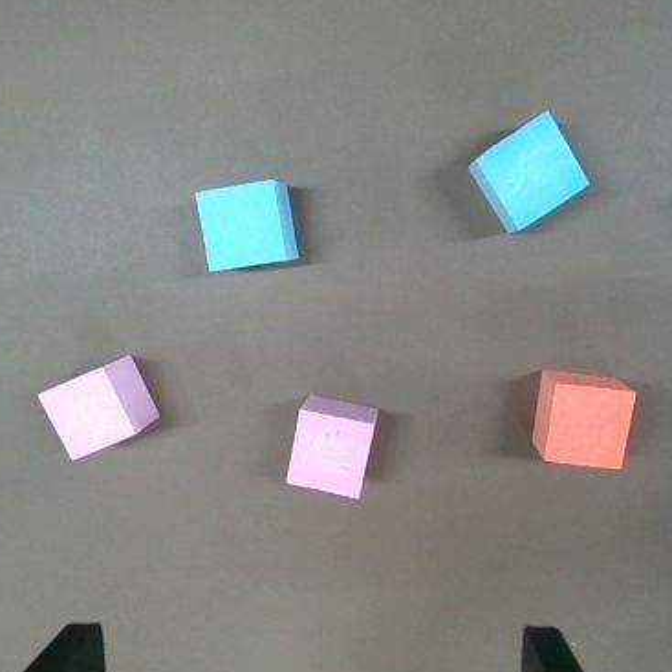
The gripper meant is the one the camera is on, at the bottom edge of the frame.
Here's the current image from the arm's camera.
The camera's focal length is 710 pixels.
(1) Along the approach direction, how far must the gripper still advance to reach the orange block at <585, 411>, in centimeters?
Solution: 37.3 centimetres
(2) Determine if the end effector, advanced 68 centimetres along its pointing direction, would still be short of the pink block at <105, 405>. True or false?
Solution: false
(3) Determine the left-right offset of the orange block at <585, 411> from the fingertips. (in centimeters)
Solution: right by 18.1 centimetres
